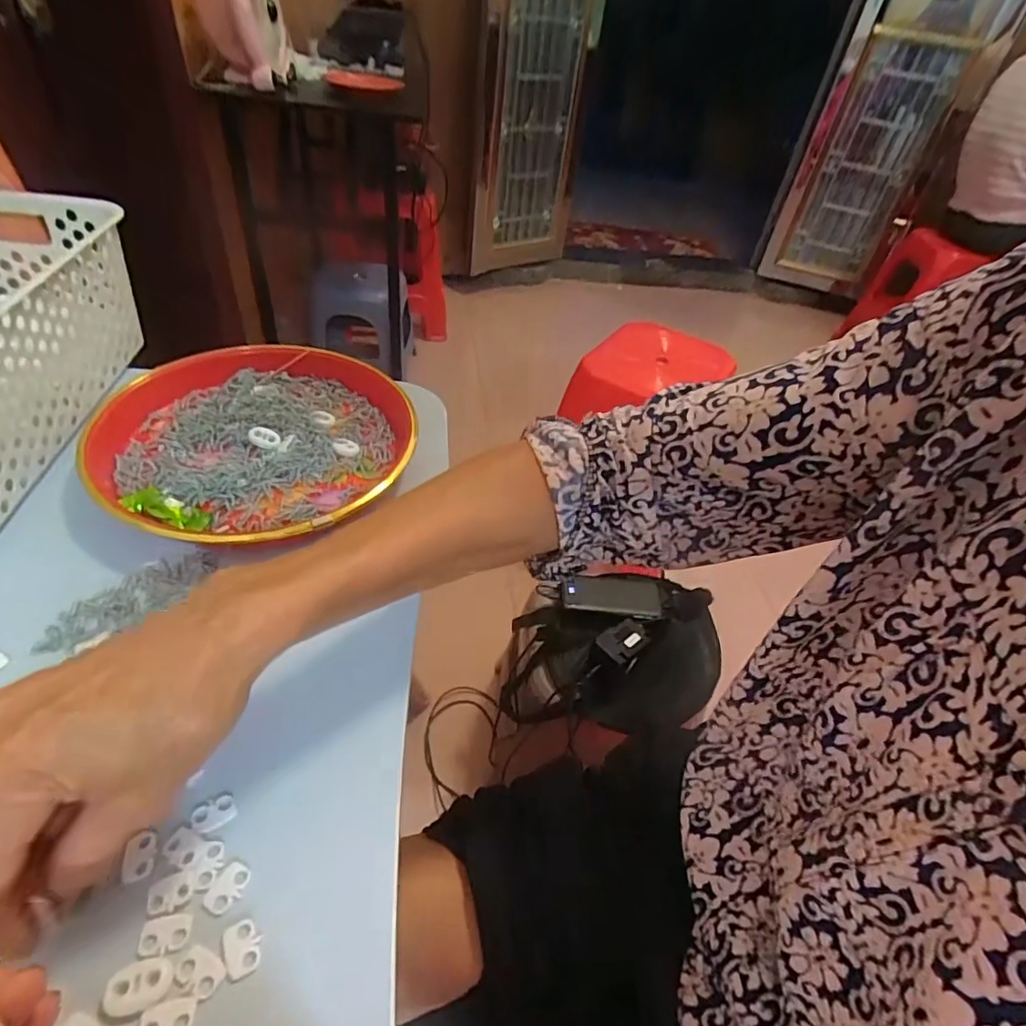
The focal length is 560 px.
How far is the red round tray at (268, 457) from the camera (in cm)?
41.8
